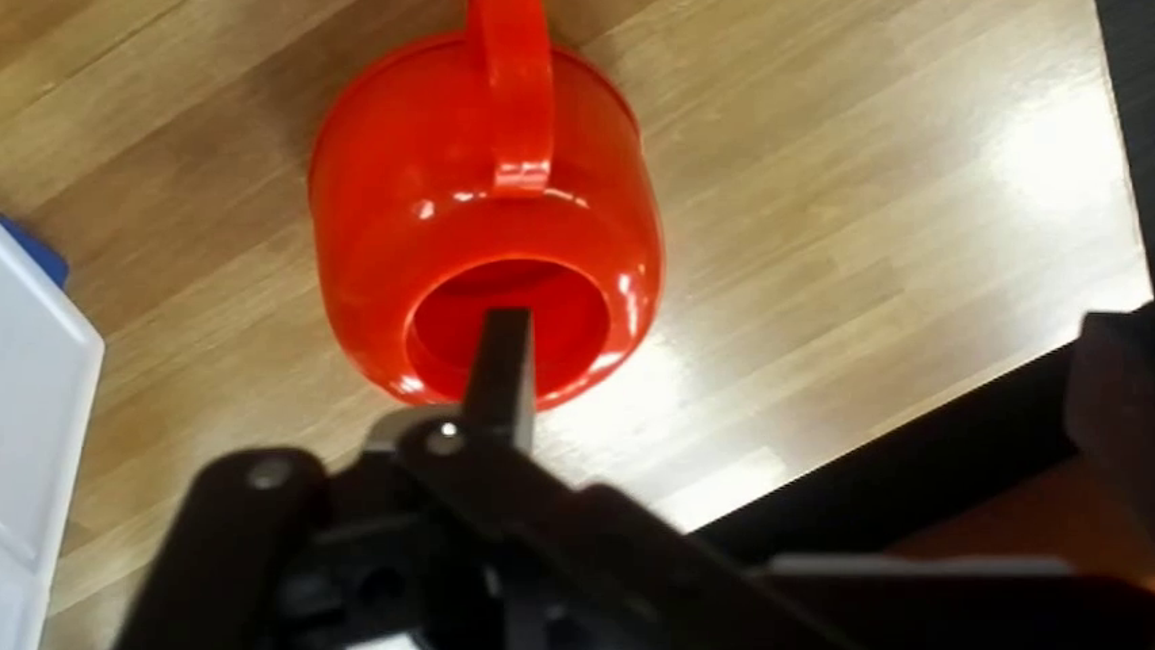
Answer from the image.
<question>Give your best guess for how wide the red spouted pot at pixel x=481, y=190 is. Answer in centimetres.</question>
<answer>11.3 cm</answer>
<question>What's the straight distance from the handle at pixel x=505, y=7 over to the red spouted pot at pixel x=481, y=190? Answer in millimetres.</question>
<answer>49 mm</answer>
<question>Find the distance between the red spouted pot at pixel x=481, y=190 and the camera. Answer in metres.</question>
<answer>0.268 m</answer>
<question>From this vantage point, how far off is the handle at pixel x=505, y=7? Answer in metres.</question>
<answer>0.251 m</answer>
